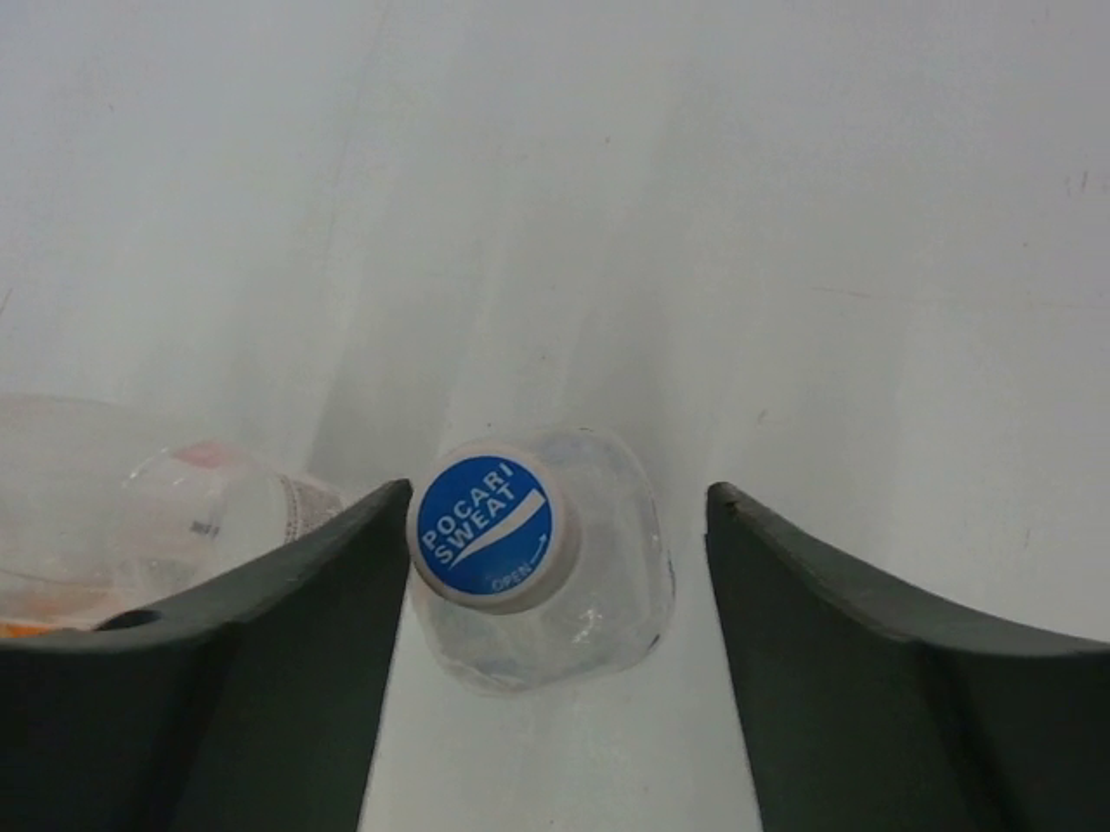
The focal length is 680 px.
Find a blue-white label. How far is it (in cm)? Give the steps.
Location: (483, 520)
Edge pixels: (484, 456), (484, 595)
Size in pixels = 595 − 456 = 139 px
Physical size ≈ 2.4 cm
Distance = focal length × physical size / size in pixels = 680 × 2.4 / 139 = 11.7 cm
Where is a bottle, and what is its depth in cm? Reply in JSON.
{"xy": [541, 562], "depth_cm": 11.4}
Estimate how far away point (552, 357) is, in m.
0.339
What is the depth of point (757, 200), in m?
0.347
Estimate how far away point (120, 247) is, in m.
0.402
